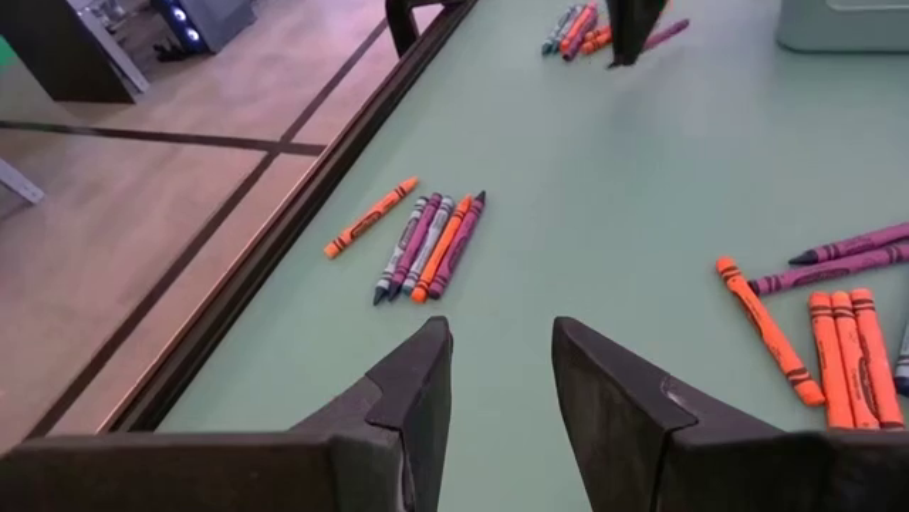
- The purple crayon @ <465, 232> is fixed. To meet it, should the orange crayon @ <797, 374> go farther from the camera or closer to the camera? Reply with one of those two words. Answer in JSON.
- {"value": "farther"}
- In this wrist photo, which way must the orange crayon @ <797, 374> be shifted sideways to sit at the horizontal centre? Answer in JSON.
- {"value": "left"}
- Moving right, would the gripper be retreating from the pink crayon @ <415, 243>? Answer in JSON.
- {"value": true}
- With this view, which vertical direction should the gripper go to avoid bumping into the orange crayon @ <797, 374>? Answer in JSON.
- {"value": "up"}
